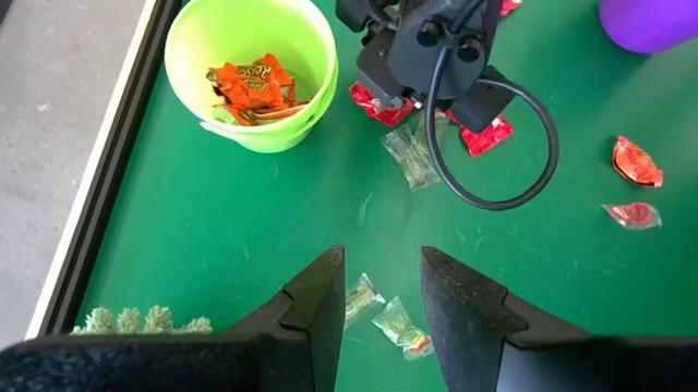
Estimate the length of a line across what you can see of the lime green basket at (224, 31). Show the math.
True span ~ 14.7 cm
Edge pixels: (168, 76), (337, 76)
Span in pixels = 337 - 168 = 169 px
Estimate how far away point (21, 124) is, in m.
1.194
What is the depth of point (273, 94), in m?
0.377
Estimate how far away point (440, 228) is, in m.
0.411
